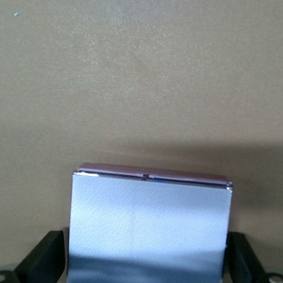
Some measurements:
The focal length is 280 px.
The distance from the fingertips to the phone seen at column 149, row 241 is 34 millimetres.
